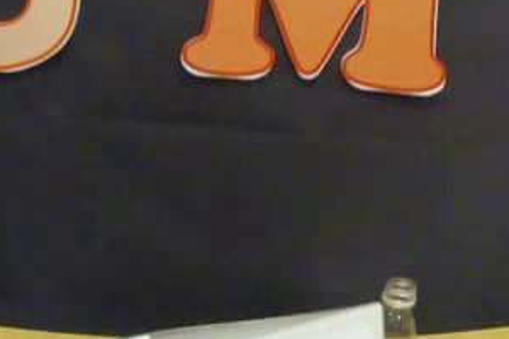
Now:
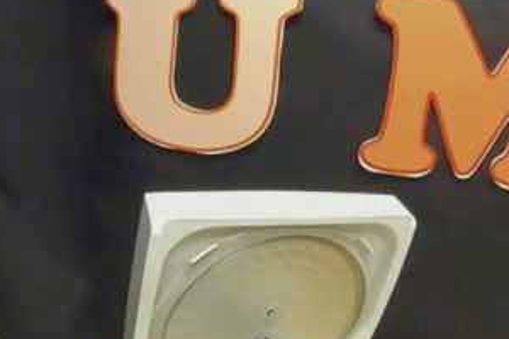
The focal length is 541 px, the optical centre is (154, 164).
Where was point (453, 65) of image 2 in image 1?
out of view
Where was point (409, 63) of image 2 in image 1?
out of view
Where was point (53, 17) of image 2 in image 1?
out of view
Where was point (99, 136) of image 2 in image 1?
out of view
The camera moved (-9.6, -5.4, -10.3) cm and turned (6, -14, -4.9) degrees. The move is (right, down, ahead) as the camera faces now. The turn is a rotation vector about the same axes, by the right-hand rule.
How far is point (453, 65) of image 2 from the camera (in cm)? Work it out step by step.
Match in image 1: out of view, so can't triangulate
Estimated depth ≈ 68.9 cm
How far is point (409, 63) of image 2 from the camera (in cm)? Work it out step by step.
Match in image 1: out of view, so can't triangulate
Estimated depth ≈ 71.2 cm
